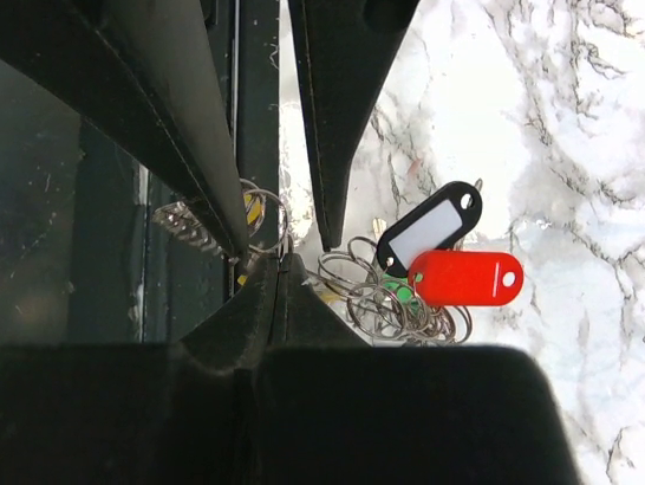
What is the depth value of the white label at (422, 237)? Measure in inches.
7.3 inches, roughly.

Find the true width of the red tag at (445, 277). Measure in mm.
It's about 21 millimeters across.

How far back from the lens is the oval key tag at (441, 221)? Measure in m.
0.186 meters, roughly.

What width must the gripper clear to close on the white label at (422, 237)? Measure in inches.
Around 0.5 inches across.

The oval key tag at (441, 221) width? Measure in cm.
Just about 2.0 centimeters.

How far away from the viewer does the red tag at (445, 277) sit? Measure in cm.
About 18.3 centimeters.

